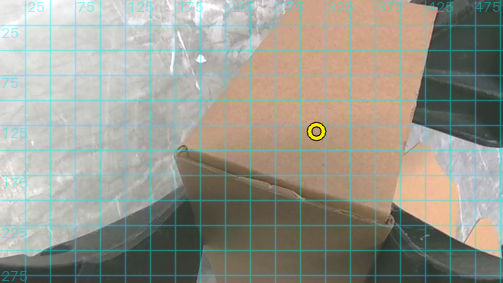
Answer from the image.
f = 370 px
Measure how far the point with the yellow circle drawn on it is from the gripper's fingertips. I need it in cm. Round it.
5
